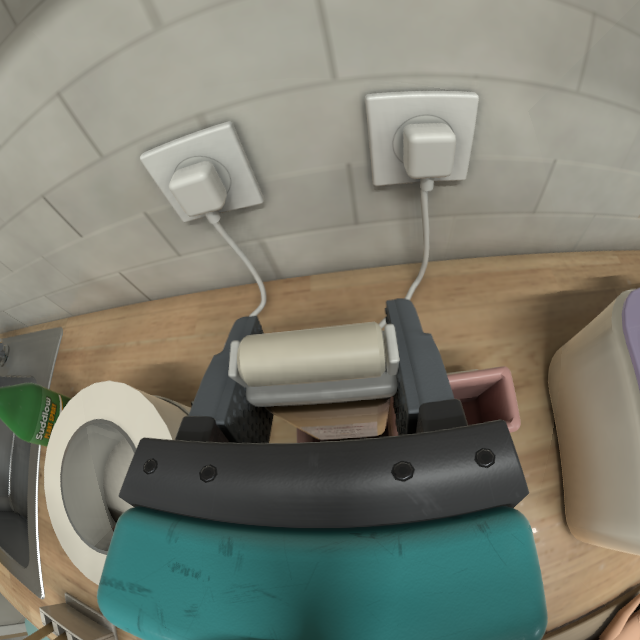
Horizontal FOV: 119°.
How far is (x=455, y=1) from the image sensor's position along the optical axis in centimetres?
10.2

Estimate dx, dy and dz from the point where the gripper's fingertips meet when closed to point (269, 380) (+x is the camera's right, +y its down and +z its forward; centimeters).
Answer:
(-1.8, 0.8, -4.4)

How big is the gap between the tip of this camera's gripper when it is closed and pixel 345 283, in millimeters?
233

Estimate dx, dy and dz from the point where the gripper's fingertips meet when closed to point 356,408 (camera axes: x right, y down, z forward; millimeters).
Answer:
(10, 21, -27)

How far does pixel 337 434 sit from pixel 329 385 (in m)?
0.085

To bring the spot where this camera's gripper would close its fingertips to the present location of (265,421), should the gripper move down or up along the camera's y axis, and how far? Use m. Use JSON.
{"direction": "down", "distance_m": 0.030}

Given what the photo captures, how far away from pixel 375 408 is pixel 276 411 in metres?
0.035

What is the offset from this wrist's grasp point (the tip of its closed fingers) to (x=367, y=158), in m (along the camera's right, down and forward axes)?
(0.035, -0.140, 0.093)

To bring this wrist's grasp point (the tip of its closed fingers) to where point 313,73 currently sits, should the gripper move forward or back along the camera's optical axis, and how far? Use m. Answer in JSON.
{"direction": "forward", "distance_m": 0.028}

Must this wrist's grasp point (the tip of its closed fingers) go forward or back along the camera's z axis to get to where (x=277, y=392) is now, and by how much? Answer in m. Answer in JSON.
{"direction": "back", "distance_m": 0.035}

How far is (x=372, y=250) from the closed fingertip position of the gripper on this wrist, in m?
0.225

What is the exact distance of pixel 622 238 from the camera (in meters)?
0.279

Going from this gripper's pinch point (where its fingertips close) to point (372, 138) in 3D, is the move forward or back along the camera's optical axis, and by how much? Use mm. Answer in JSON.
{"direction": "forward", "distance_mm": 68}

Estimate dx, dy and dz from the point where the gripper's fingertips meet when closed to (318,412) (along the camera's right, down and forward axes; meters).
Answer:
(-0.004, 0.024, -0.024)

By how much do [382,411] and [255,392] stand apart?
0.164 feet

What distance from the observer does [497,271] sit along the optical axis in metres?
0.327

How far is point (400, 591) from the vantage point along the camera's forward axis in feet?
0.119

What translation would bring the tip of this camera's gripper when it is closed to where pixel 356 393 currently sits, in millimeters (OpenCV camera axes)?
(8, 13, -39)

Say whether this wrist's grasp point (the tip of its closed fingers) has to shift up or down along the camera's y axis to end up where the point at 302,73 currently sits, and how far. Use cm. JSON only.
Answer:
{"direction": "up", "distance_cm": 17.3}

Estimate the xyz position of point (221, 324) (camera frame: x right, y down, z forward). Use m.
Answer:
(-0.120, 0.005, 0.362)
